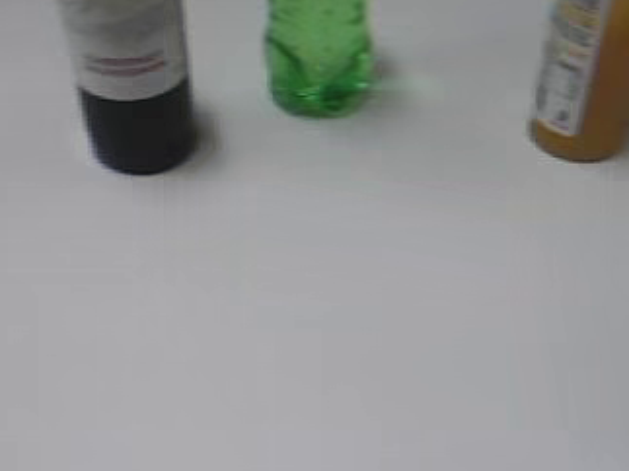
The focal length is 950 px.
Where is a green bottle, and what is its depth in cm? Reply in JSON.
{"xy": [320, 59], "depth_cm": 56.6}
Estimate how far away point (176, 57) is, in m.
0.520
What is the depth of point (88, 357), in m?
0.468
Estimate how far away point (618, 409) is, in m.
0.434
